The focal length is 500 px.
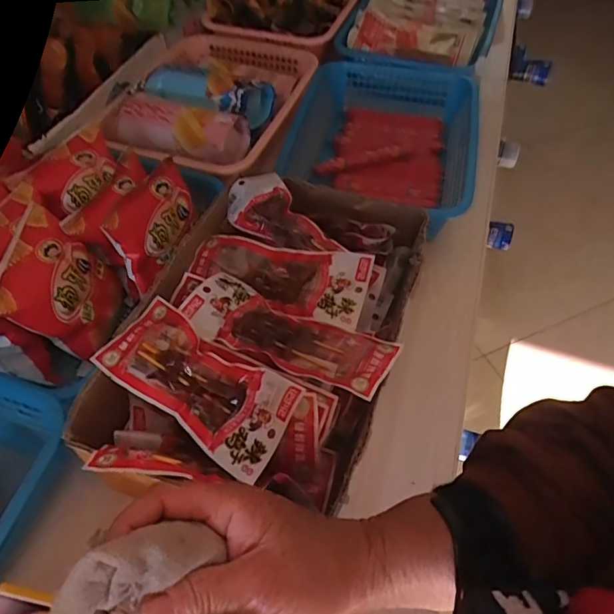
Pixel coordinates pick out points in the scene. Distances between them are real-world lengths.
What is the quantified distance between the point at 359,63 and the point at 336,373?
599 millimetres

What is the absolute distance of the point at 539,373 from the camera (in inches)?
57.95

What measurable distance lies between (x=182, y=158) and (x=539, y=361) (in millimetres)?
1237

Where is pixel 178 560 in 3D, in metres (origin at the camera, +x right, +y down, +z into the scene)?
(-0.063, 0.124, 0.245)

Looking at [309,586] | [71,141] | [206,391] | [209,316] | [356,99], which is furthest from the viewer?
[356,99]

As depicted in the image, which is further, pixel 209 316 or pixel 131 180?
pixel 131 180

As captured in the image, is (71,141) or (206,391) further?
(71,141)

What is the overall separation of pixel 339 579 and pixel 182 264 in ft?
1.103

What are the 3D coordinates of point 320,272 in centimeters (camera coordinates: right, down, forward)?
(1.4, -3.4, 50.5)

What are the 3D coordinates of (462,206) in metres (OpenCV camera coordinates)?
(0.186, -0.121, 0.603)

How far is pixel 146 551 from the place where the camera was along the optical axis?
0.238 metres

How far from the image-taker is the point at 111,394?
0.452 m

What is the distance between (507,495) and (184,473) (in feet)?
0.745

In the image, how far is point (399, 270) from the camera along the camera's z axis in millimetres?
602

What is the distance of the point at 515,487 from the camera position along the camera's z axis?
306 millimetres

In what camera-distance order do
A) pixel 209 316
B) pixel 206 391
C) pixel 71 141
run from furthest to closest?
pixel 71 141
pixel 209 316
pixel 206 391

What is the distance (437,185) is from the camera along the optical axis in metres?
0.715

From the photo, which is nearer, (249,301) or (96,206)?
(249,301)

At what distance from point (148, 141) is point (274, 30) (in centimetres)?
37.1

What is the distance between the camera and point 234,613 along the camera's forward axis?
250 millimetres

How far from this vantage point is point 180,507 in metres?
0.267

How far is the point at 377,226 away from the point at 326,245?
8.4cm

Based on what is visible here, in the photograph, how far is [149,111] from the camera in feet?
2.212
